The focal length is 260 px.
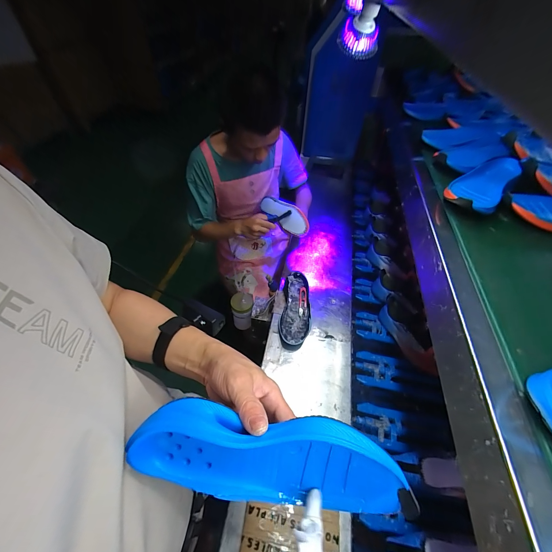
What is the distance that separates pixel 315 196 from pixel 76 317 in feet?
4.728

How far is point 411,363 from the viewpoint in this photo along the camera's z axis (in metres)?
0.743

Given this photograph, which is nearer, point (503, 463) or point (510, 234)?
point (503, 463)

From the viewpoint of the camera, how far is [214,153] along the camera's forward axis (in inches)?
35.07

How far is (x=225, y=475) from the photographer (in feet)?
0.824

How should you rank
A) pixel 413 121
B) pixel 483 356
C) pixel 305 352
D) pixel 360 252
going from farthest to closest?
pixel 360 252
pixel 413 121
pixel 305 352
pixel 483 356

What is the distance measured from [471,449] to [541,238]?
0.446 metres

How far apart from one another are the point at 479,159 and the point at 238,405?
754 mm

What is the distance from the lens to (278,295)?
0.831 metres

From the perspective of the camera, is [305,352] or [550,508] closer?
[550,508]

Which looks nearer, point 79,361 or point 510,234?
point 79,361

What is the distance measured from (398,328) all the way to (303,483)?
61.6 cm

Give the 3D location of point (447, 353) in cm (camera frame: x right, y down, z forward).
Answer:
(24.1, 10.8, 35.8)

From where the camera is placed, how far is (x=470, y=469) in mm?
285

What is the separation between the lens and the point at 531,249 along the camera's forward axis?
0.482 m

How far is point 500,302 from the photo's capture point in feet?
1.233

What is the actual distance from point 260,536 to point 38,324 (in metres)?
0.542

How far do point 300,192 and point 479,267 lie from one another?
2.605ft

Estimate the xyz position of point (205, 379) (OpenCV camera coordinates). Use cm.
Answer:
(-9.2, 13.4, 33.1)

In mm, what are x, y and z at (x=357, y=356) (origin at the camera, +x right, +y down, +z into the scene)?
(240, 236, 747)

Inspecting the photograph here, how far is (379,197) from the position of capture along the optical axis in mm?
1190

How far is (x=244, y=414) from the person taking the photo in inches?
9.72

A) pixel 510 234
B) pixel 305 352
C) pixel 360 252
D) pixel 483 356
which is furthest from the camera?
pixel 360 252
